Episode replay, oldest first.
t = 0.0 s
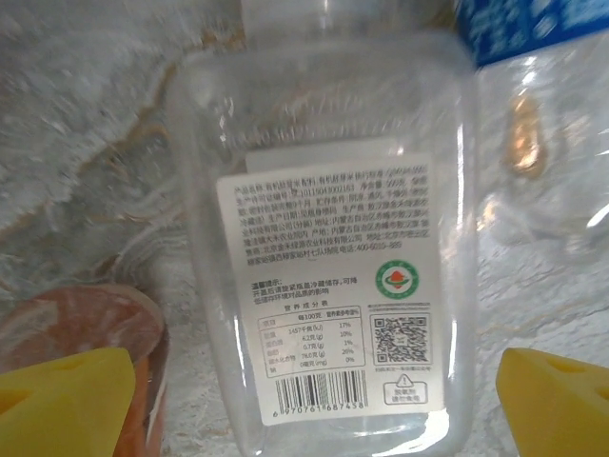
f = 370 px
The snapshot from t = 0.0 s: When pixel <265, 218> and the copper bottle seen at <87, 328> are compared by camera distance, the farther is the copper bottle seen at <87, 328>.
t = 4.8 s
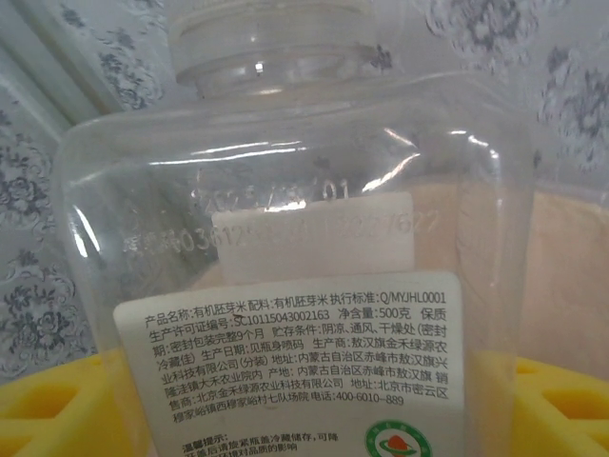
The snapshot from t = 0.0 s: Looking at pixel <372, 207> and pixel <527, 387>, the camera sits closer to pixel <527, 387>.
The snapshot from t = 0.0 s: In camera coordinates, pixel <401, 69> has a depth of 5 in.
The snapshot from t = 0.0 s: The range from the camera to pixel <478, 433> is 7 in.
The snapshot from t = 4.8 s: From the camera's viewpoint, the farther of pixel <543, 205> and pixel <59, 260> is pixel <59, 260>.
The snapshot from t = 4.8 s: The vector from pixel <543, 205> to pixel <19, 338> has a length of 12 in.
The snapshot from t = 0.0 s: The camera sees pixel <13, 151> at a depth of 6 in.
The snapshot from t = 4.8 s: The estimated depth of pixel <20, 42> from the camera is 8 in.
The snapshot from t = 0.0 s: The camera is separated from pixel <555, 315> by 7 in.
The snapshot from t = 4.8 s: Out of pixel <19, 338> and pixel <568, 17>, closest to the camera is pixel <568, 17>.
